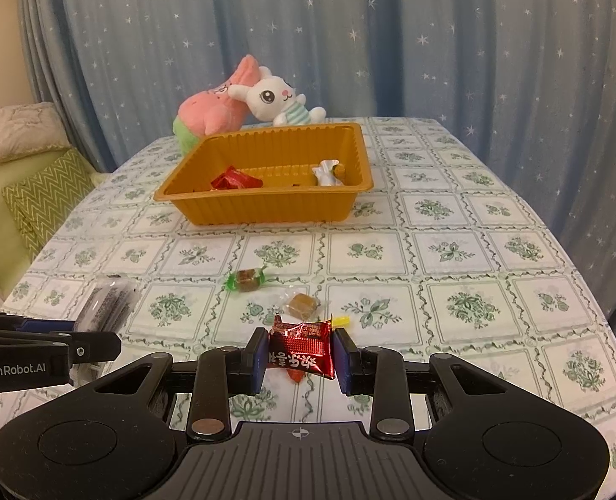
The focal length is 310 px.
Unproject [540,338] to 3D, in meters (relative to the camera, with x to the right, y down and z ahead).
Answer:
(0.218, 0.080, 0.228)

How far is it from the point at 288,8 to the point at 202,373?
3.086 feet

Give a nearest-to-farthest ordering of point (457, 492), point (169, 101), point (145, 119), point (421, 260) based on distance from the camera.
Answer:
1. point (457, 492)
2. point (421, 260)
3. point (169, 101)
4. point (145, 119)

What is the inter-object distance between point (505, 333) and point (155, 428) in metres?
0.287

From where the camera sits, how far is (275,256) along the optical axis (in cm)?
35.6

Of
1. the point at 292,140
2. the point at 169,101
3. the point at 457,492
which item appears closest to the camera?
the point at 457,492

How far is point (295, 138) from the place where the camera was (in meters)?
0.501

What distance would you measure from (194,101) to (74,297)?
447mm

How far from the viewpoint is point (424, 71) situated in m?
0.708

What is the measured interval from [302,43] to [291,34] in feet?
0.131

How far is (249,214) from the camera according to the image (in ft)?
1.296

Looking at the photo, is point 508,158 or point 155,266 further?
point 508,158

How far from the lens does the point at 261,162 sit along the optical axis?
52.6cm

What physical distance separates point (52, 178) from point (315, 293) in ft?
4.238

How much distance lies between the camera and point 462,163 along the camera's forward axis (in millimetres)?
506

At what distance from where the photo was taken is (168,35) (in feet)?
2.623

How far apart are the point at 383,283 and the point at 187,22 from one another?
1.002 meters

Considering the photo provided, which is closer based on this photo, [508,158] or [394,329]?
[394,329]

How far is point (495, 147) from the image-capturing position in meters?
0.768

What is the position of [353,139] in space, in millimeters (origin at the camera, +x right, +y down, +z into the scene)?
(69, -166, 452)

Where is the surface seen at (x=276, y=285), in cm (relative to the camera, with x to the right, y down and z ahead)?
(-3.2, 3.6, 32.0)

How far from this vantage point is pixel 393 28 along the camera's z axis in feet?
2.203

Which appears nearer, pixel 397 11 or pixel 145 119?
pixel 397 11
